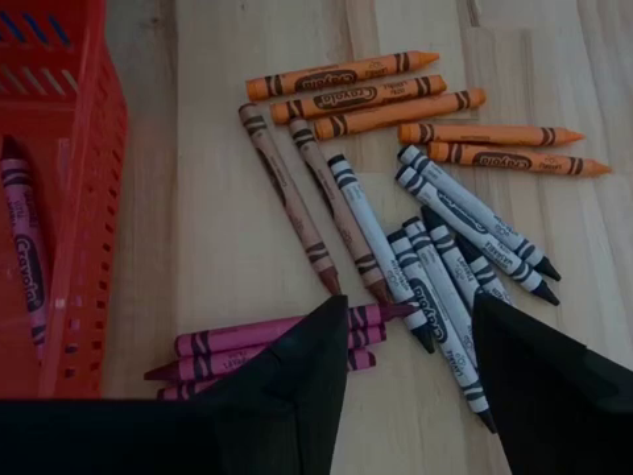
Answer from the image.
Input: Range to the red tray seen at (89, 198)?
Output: About 5.0 in
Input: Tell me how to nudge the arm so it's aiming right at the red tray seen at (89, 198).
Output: 3.8 in to the left, 0.9 in up
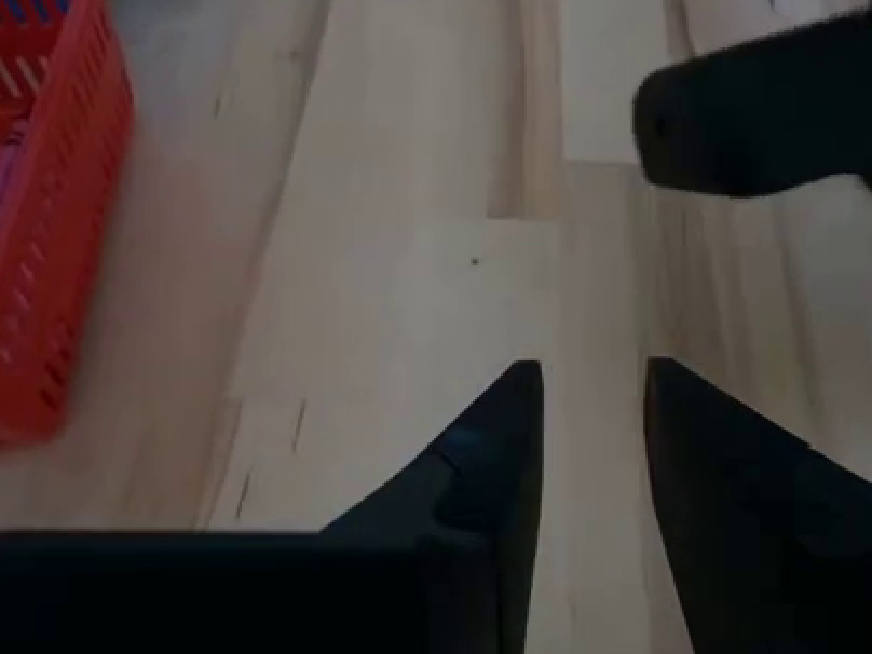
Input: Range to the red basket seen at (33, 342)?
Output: About 6.6 in
